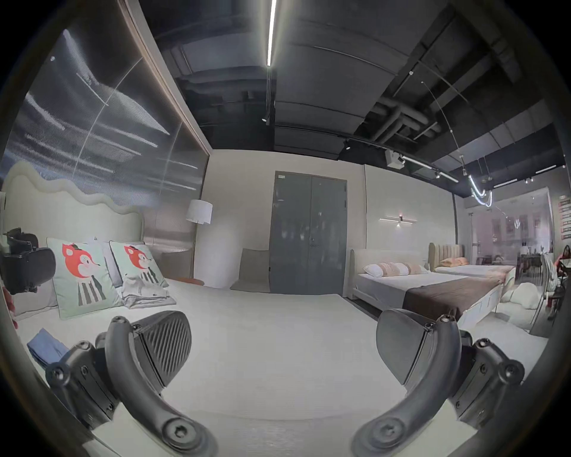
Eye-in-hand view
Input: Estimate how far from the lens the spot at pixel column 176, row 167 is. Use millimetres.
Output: That's 1981 mm.
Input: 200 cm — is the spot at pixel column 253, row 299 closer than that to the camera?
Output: yes
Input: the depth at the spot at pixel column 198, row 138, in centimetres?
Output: I'd estimate 240.6 cm.
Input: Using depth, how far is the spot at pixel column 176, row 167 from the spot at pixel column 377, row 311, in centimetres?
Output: I get 355.8 cm.
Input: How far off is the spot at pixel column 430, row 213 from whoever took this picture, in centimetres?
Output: Close to 335.6 cm.
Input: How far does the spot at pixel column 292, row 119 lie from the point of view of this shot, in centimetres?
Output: About 221.3 cm from the camera.
